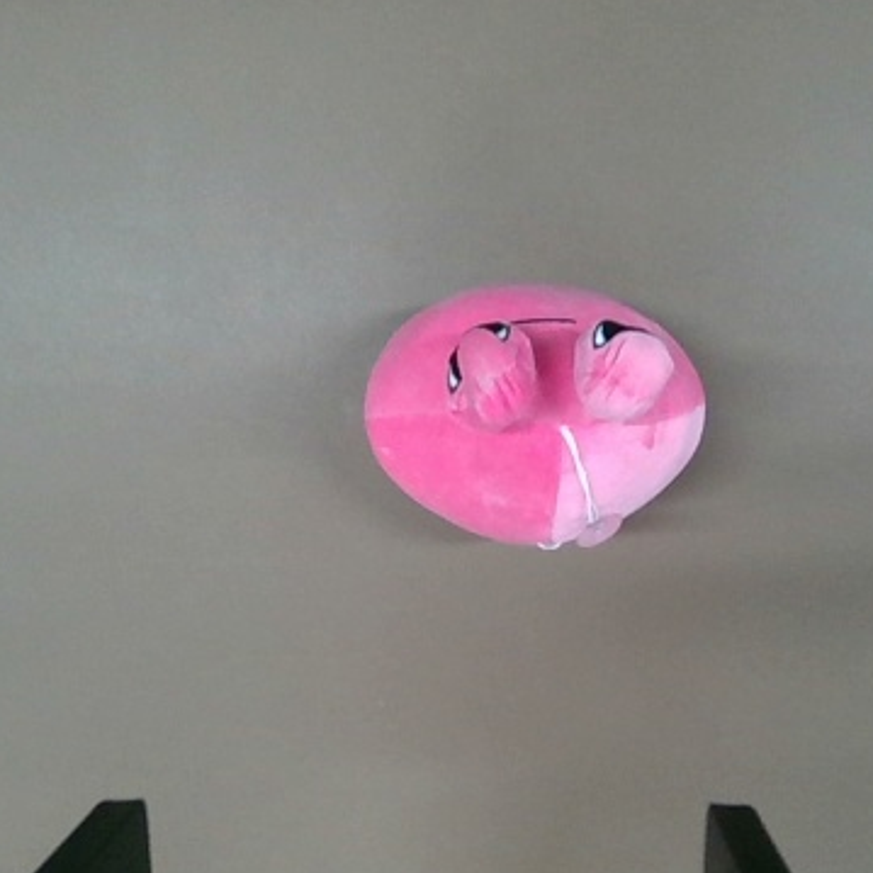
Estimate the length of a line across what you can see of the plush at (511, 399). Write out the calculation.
True size ≈ 16.8 cm
Edges: (393, 340), (672, 480)
Size in pixels = √((672 - 393)² + (480 - 340)²) = 312 px
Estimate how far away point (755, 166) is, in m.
0.585
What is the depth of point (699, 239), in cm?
59.3
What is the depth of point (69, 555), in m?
0.629
